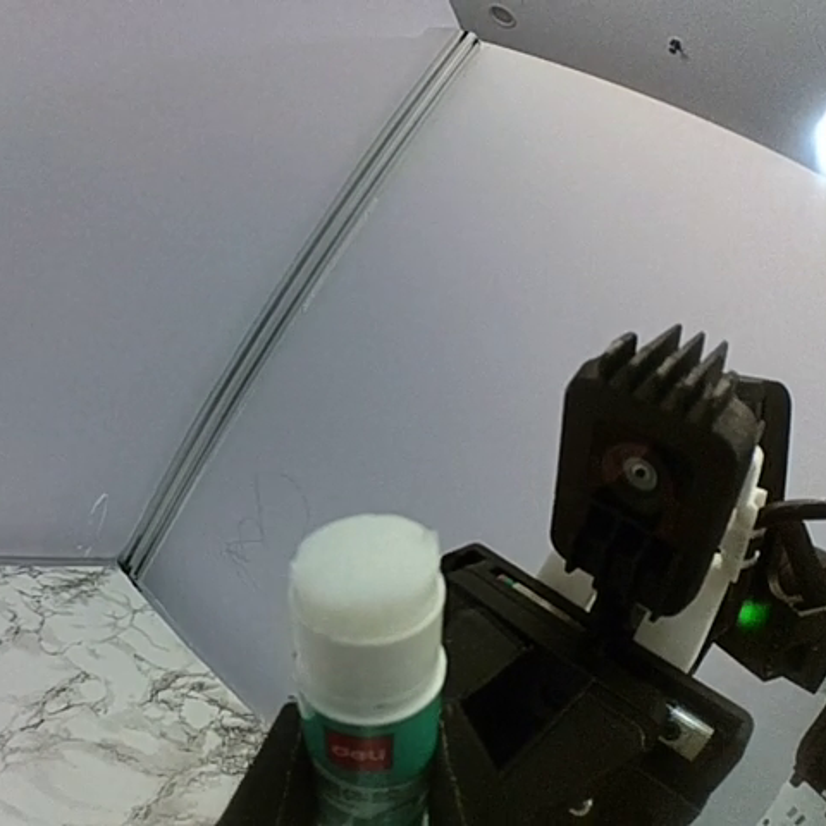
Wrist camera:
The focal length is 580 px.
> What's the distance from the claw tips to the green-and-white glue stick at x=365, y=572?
~5.0 cm
